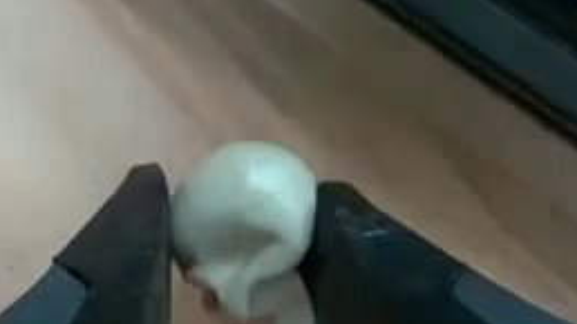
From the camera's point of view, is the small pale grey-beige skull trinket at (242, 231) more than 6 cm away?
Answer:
yes
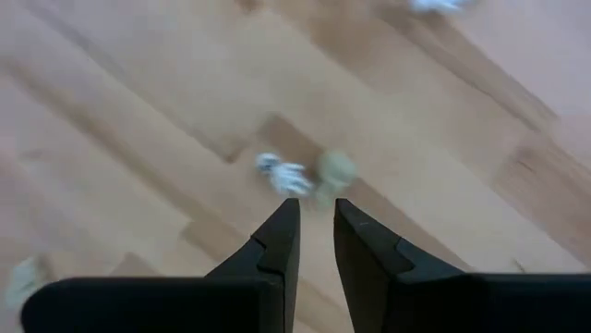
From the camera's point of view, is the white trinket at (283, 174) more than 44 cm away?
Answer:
no
